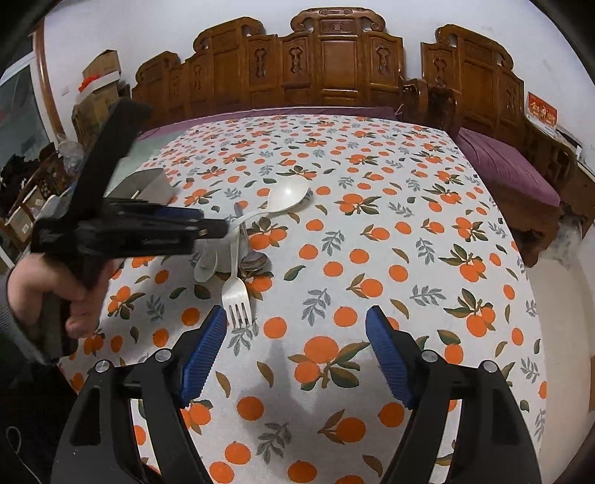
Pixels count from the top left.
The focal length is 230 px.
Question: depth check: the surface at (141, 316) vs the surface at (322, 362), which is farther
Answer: the surface at (141, 316)

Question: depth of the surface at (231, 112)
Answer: 120.1 centimeters

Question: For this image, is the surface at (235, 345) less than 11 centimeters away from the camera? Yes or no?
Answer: no

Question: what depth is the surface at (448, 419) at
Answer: 11.6 centimeters

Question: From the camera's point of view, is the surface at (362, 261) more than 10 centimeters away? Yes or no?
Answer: yes

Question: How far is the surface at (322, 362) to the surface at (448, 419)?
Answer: 12.4 centimeters

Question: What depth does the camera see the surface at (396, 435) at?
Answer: 11.9 centimeters

